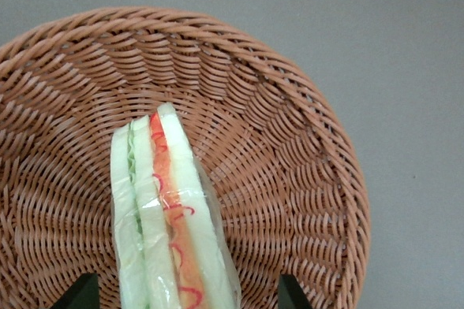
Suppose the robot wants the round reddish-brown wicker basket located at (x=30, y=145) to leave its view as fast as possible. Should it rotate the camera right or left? right
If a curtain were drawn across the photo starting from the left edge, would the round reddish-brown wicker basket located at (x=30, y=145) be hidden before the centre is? yes
